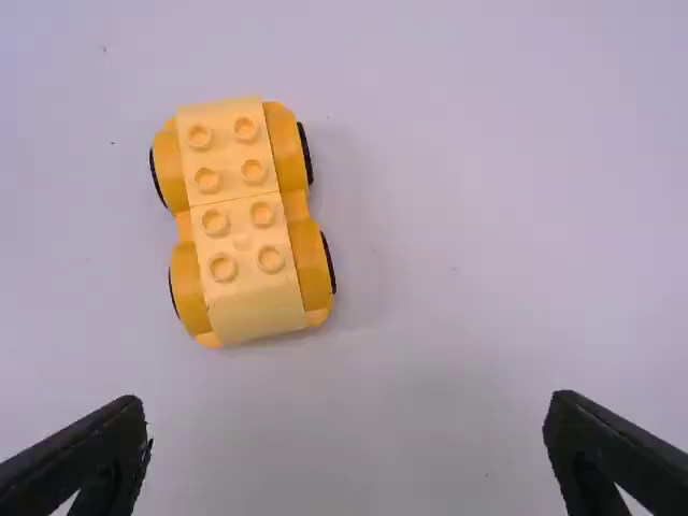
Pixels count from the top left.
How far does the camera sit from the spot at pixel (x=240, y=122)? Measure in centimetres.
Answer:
The spot at pixel (x=240, y=122) appears at a camera distance of 15.1cm.
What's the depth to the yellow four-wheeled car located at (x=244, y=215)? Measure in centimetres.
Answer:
From the viewpoint of this photo, the yellow four-wheeled car located at (x=244, y=215) is 14.6cm away.
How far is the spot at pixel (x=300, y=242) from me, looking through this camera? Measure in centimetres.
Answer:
Looking through the camera, the spot at pixel (x=300, y=242) is about 15.3cm away.
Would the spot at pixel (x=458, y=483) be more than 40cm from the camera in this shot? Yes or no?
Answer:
no
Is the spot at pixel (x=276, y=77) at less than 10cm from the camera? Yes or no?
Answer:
no
